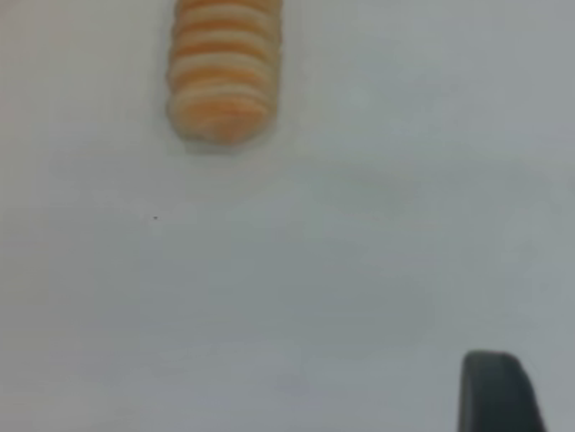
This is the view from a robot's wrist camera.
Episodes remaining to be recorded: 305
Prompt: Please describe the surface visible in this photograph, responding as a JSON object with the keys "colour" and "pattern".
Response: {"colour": "pale grey", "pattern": "plain"}

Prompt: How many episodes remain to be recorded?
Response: 305 episodes

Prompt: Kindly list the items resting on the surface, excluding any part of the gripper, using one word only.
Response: Bread

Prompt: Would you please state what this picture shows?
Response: The picture shows a ridged, golden-brown item resembling a bread roll at the top edge of a plain, pale surface, with a dark gripper finger partly visible at the lower right.

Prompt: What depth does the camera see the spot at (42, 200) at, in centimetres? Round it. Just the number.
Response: 48

